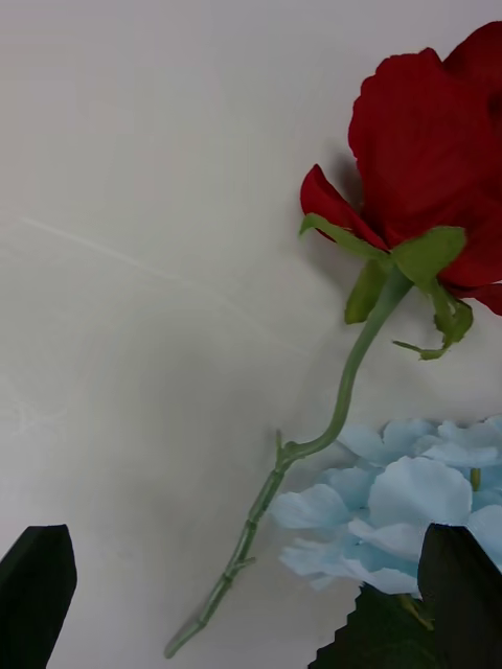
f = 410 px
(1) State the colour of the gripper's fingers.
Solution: black
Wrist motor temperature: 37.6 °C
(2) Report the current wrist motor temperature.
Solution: The wrist motor temperature is 37.6 °C.
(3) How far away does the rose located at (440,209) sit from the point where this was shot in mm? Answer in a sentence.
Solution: The range from the camera to the rose located at (440,209) is 101 millimetres.
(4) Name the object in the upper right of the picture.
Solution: an artificial rose
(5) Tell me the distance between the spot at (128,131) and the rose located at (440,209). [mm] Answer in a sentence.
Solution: The straight-line distance between the spot at (128,131) and the rose located at (440,209) is 115 millimetres.
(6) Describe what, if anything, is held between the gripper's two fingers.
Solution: The gripper is open and isn't holding anything between its fingers.
